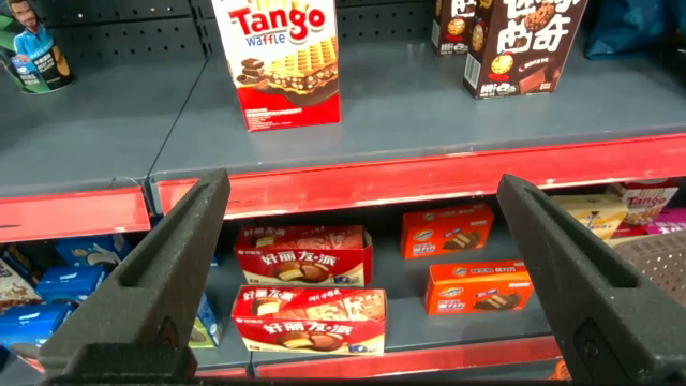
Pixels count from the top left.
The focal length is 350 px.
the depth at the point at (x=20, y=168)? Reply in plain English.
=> Around 13.2 inches.
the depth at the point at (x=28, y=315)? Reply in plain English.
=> Around 20.7 inches.
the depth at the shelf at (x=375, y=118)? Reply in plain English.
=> Around 14.4 inches.
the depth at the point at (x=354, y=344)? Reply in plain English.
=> Around 22.1 inches.
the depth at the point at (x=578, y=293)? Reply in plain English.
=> Around 3.2 inches.
